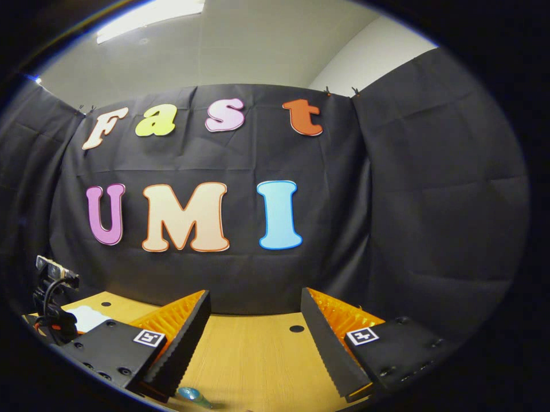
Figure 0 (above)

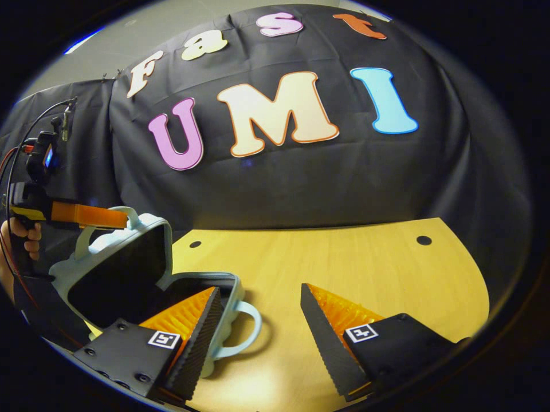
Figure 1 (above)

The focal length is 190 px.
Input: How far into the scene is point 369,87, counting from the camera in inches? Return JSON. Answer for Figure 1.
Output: {"answer_in": 17}
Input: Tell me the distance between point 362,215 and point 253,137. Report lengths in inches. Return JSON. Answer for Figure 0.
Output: {"answer_in": 26}
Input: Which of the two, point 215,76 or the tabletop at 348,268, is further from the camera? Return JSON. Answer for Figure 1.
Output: {"answer": "point 215,76"}
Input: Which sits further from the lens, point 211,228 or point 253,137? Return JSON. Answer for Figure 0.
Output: {"answer": "point 253,137"}
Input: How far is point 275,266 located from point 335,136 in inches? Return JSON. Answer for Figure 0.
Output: {"answer_in": 31}
